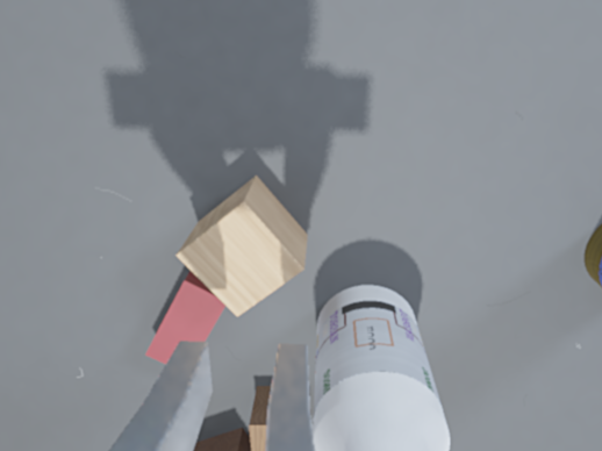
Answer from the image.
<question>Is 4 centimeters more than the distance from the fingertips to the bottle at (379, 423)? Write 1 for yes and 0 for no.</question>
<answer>0</answer>
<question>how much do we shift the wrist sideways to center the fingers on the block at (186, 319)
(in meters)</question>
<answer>Left by 0.040 meters</answer>
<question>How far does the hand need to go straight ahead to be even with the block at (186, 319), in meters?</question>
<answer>Approximately 0.067 meters</answer>
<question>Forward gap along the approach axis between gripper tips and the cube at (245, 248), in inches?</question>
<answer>Approximately 1.8 inches</answer>
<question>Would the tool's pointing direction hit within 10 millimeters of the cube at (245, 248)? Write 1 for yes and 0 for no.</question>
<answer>0</answer>
